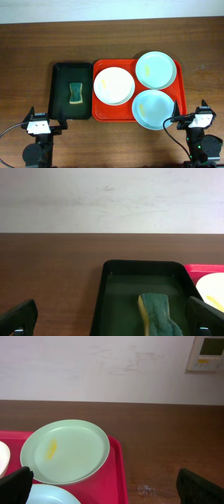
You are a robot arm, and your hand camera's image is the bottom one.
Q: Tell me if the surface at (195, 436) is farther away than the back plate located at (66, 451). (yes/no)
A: yes
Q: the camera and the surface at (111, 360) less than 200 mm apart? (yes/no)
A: no
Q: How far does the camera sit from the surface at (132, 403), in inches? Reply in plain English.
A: Seen from the camera, the surface at (132, 403) lies at a depth of 24.7 in.
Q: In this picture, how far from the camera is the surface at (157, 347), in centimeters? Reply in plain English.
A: The range from the camera to the surface at (157, 347) is 53.7 cm.
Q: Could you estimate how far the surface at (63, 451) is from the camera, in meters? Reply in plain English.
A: Looking through the camera, the surface at (63, 451) is about 0.339 m away.
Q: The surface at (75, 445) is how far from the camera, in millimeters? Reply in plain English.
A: Relative to the camera, the surface at (75, 445) sits at a depth of 356 mm.
